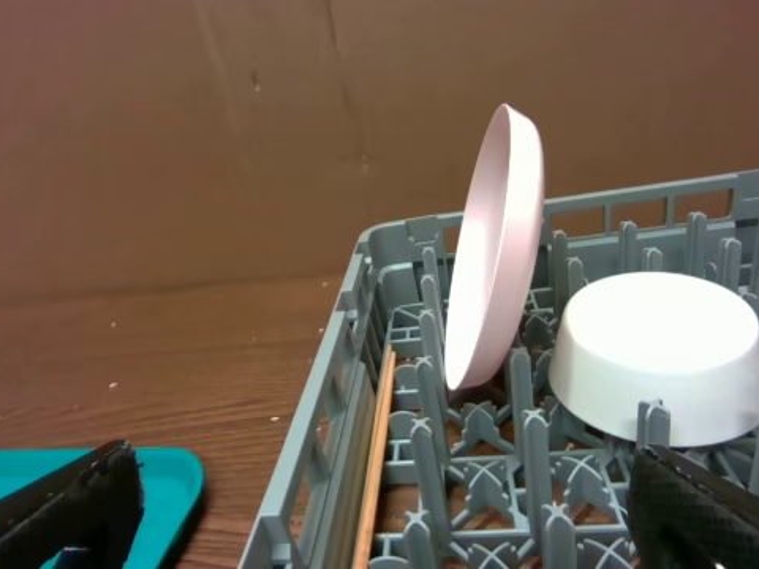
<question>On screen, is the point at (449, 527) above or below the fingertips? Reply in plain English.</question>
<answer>The point at (449, 527) appears below the fingertips in the photo.</answer>
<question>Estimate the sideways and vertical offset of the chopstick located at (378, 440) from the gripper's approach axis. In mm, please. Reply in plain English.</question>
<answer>The in-plane displacement from the gripper axis to the chopstick located at (378, 440) amounts to 4 mm to the left and 158 mm down.</answer>
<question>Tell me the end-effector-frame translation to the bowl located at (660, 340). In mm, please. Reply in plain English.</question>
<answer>Measured from the fingertips in gripper coordinates, the bowl located at (660, 340) lies 141 mm to the right, 65 mm down and 155 mm forward.</answer>
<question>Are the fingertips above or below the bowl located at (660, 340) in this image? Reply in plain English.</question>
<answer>The fingertips appear below the bowl located at (660, 340) in the image.</answer>
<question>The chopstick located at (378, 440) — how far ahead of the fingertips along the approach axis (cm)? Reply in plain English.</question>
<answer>Ignoring sideways offset, the chopstick located at (378, 440) is ahead of the fingertips along the tool axis by 18.6 cm.</answer>
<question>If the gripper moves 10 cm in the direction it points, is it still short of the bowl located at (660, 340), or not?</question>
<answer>Yes</answer>
